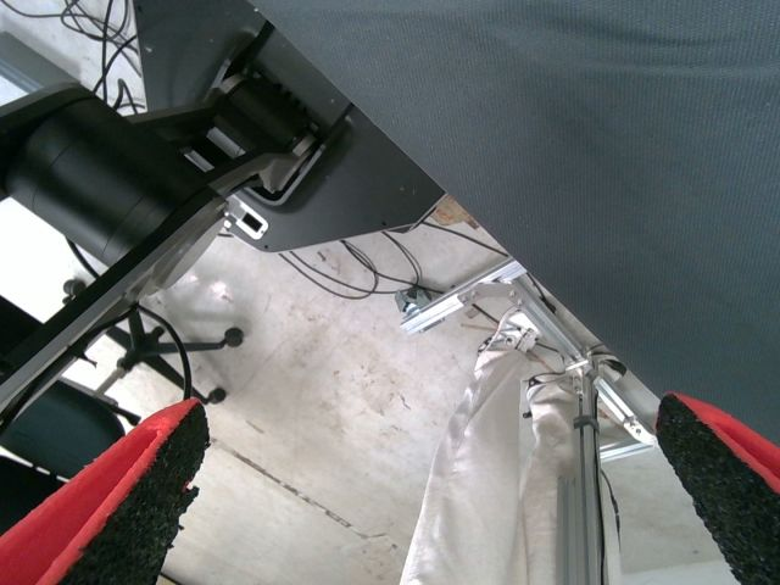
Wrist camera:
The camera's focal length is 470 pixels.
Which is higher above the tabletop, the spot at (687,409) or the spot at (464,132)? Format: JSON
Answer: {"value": "spot at (687,409)"}
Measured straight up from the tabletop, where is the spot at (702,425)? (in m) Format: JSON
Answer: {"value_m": 0.108}
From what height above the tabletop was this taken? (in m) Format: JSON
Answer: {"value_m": 0.171}
